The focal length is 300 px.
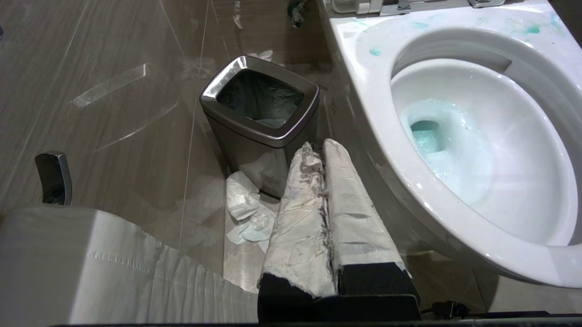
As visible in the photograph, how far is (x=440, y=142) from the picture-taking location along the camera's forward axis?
0.620 m

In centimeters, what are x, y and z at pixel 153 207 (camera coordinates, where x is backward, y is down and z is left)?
(-39.1, 5.4, 18.8)

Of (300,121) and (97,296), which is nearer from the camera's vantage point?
(97,296)

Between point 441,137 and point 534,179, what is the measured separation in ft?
0.622

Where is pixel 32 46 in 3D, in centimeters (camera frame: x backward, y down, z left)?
(-22.7, -9.5, 20.5)

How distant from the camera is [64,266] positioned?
0.145 m

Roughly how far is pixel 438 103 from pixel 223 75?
466mm

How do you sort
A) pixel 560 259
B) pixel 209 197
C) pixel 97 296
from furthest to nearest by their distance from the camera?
1. pixel 209 197
2. pixel 560 259
3. pixel 97 296

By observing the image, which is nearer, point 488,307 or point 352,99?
point 352,99

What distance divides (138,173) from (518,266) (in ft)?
1.492

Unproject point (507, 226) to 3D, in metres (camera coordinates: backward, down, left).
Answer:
(-0.443, 0.091, -0.325)

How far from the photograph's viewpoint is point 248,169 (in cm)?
72.2

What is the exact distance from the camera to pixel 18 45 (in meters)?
0.215

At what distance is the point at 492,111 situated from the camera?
22.05 inches

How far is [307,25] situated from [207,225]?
0.709 metres

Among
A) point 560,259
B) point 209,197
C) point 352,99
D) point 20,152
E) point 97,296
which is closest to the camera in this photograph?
point 97,296

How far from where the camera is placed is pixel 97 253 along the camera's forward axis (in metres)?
0.159

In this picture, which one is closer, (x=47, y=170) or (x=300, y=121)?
(x=47, y=170)

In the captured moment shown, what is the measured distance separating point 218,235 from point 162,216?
0.272 m

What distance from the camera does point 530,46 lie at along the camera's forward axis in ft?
1.605

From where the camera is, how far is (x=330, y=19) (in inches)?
21.11

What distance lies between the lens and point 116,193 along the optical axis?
0.314 meters

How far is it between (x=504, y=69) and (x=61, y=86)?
2.188ft
